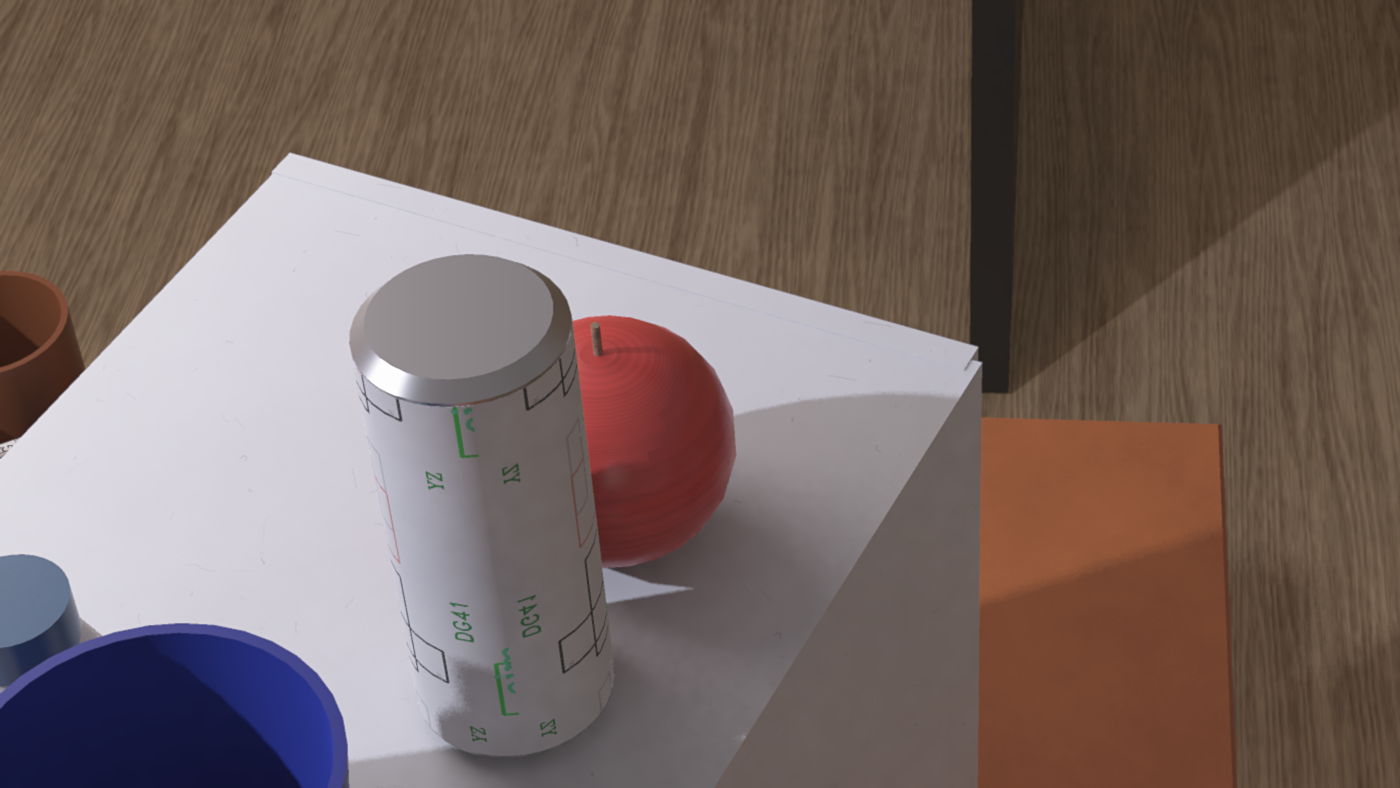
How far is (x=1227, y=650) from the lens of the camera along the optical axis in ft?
3.88

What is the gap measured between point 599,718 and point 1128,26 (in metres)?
2.23

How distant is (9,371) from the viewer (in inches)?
49.01

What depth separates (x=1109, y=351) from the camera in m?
2.53

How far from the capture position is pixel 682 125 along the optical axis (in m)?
2.81

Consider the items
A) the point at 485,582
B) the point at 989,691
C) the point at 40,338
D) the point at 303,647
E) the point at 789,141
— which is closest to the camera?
the point at 485,582

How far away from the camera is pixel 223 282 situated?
89.4 cm

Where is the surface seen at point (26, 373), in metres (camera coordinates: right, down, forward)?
(-0.297, -0.009, 1.250)

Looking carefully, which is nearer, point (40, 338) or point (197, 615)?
point (197, 615)

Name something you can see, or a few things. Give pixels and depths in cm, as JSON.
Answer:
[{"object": "can", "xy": [487, 501], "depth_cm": 67.4}]

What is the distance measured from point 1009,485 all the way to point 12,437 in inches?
17.56

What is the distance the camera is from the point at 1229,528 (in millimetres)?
2358

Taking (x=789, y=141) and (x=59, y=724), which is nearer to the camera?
(x=59, y=724)

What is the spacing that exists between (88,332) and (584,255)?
1817mm

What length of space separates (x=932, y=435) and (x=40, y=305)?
605mm

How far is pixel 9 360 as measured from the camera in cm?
132.7

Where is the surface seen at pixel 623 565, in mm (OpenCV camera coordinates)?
(-21, 47, 774)

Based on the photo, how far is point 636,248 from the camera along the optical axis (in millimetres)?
2673
